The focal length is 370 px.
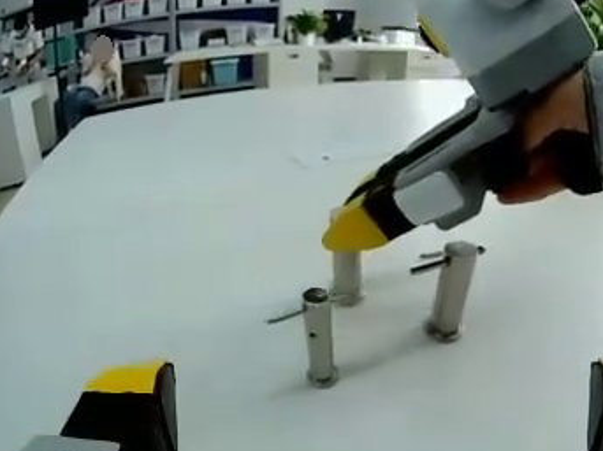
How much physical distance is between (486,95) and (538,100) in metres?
0.024

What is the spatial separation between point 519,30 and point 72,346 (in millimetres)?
316

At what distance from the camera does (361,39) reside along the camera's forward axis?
3494mm

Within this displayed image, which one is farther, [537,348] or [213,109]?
[213,109]

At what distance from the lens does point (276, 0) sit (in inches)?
177.52

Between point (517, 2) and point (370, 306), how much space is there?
0.673ft

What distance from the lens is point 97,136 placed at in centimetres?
69.3

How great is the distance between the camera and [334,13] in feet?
10.850

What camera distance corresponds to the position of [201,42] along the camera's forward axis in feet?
14.919

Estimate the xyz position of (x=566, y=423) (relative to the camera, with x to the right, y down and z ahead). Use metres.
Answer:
(0.137, 0.114, 0.144)

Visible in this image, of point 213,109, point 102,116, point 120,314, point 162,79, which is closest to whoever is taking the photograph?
point 120,314

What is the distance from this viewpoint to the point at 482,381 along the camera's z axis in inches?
7.22

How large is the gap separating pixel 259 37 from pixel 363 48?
86.48 inches

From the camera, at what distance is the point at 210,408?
0.609ft

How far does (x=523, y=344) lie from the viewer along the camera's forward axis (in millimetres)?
200

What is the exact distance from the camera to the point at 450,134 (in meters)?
0.195

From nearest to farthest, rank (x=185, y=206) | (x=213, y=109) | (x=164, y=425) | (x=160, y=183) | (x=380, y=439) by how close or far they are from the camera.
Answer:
(x=164, y=425) < (x=380, y=439) < (x=185, y=206) < (x=160, y=183) < (x=213, y=109)

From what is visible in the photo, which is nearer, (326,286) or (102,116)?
(326,286)

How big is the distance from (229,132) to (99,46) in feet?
14.001

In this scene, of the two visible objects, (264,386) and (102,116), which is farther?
(102,116)

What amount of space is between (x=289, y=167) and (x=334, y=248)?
11.12 inches

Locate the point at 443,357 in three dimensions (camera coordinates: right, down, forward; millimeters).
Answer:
(83, 82, 204)

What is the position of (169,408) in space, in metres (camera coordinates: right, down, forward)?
(-0.040, 0.052, 0.094)
